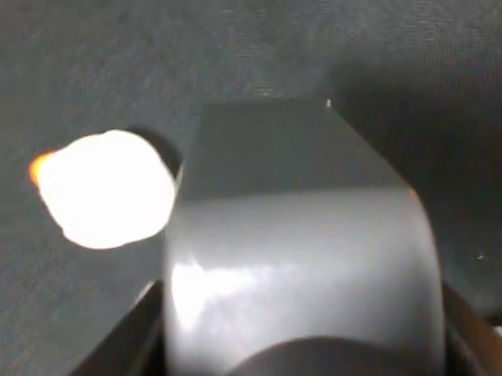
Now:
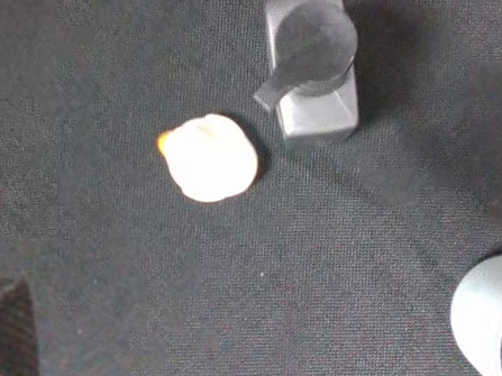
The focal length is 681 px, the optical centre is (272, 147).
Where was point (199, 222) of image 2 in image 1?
[84, 276]
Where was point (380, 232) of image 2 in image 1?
hidden
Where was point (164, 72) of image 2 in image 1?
[52, 69]
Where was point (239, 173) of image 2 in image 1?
[146, 214]
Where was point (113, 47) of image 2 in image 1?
out of view
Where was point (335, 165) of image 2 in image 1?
hidden
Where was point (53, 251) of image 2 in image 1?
out of view
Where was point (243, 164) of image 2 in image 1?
[152, 202]
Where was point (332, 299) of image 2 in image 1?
out of view
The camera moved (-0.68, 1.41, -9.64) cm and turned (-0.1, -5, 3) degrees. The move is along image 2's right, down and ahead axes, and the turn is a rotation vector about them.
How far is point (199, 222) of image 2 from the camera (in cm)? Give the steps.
Match in image 1: (84, 276)
Lens distortion: small
With the camera's turn undone = (84, 276) rotated by (0.1, 5, -3) degrees = (153, 280)
Parallax in y = 280 - 222 = 58 px
Pixels from centre = 280 - 147 = 133 px
Depth = (focal length × move down - pixels from centre × move ahead) / parallax = (681 × 1.41 - 133 × (-9.64)) / 58 = (960.21 - (-1282.12)) / 58 = 2242.33 / 58 = 38.7 cm
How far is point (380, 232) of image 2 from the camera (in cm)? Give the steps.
Match in image 1: hidden, so can't triangulate
Depth by eye ≈ 38.9 cm
